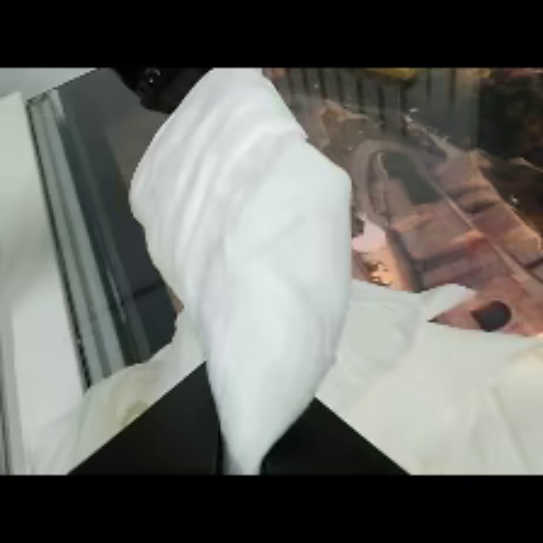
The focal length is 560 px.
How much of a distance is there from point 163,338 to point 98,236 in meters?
0.213

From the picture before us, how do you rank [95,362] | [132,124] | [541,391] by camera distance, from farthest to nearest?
[132,124] > [95,362] > [541,391]

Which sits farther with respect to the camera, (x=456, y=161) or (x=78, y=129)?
(x=78, y=129)

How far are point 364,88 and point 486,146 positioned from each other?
8.47 inches

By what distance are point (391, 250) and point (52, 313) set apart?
1.227 ft

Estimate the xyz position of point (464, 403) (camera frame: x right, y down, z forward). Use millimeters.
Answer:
(175, 78, 426)

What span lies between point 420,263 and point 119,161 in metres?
0.469

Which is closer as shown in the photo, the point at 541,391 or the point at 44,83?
the point at 541,391

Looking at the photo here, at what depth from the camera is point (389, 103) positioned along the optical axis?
28.63 inches

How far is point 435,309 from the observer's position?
0.489 meters

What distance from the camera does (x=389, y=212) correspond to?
0.591 m

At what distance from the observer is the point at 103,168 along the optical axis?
0.802 m

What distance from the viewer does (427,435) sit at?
417 millimetres

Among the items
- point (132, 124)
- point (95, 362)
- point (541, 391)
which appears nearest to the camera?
point (541, 391)

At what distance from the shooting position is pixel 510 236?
0.525 meters

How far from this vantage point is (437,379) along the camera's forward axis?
445mm

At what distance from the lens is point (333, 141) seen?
70.1cm

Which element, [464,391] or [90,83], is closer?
[464,391]

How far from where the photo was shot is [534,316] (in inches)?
18.19

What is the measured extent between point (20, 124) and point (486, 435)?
35.03 inches

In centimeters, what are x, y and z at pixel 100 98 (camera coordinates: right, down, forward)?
(-23.3, -35.1, 95.8)

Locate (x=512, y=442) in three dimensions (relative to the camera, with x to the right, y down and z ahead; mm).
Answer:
(195, 99, 393)

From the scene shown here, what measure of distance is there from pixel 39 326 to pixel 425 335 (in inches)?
15.94
